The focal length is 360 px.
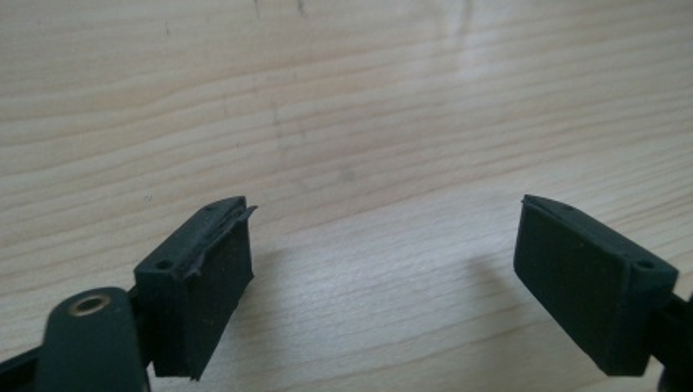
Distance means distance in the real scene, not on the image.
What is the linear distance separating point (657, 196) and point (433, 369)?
10.2cm

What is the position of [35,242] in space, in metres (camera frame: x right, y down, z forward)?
(-0.104, 0.015, 0.118)

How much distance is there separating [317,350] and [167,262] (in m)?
0.06

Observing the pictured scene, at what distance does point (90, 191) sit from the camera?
12.6cm

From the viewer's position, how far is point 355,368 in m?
0.10

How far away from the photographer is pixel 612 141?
0.450 feet

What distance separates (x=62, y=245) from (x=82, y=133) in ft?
0.16

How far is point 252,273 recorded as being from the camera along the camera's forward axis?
4.27 inches

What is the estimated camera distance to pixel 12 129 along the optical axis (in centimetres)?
13.9

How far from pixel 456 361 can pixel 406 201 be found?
0.05 m

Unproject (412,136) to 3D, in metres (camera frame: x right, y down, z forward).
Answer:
(0.026, -0.023, 0.138)

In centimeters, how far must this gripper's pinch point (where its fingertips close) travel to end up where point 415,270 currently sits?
2.1

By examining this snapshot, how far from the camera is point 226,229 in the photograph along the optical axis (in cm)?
7.9

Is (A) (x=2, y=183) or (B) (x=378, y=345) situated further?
(A) (x=2, y=183)

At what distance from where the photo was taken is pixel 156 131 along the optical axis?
0.456ft

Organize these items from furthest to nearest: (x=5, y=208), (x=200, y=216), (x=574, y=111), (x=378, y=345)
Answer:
(x=574, y=111) → (x=5, y=208) → (x=378, y=345) → (x=200, y=216)

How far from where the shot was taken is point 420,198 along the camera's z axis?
0.13 meters

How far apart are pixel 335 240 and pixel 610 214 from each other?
0.316 ft

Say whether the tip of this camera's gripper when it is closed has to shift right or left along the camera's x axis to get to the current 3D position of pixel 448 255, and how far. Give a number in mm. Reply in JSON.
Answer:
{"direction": "right", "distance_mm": 24}

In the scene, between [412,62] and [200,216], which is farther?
[412,62]

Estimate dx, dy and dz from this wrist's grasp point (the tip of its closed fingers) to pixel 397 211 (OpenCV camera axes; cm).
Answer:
(0.8, -0.2, 1.0)

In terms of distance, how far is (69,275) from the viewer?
11.2 cm

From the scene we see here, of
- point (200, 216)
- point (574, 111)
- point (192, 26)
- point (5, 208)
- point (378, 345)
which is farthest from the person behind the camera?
point (192, 26)

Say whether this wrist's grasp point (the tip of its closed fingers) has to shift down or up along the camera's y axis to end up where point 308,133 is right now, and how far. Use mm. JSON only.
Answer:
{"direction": "up", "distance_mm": 32}

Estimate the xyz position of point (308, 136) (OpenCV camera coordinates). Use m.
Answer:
(-0.015, -0.023, 0.138)

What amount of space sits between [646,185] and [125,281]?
18.2 centimetres

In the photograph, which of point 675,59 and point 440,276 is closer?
point 440,276
